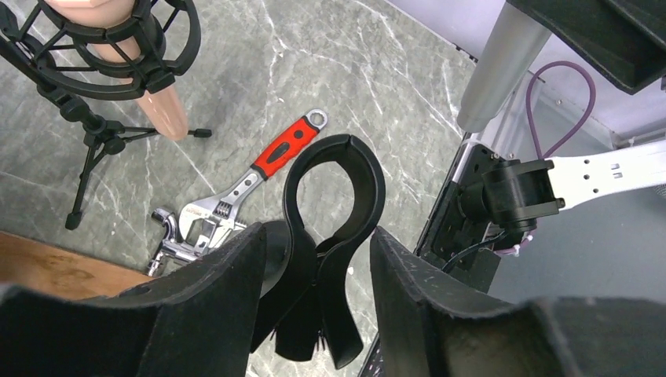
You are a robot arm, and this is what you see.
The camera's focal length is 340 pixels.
If you stood in front of the camera, facing it, which way, right or left, would you turn your head to look straight at the red-handled wrench at (x=214, y=210)?
Answer:
right
After the wrist spins the camera 360 degrees about its viewing axis, where does the red-handled wrench at (x=214, y=210) appear, left or right?
Answer:
left
